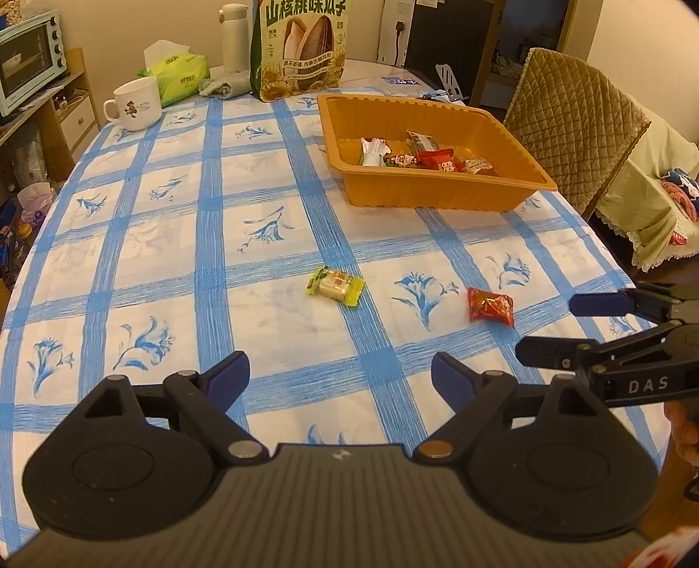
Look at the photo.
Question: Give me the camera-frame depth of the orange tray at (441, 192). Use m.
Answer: 0.334 metres.

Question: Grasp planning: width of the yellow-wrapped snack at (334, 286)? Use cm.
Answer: 2.5 centimetres.

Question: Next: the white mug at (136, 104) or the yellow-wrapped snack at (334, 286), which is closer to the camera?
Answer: The yellow-wrapped snack.

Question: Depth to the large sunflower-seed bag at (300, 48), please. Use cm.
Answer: 48.8 centimetres.

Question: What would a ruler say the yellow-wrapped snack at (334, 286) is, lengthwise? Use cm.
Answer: 4.5 centimetres.

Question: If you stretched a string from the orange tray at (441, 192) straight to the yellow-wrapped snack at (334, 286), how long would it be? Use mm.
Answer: 165 millimetres.

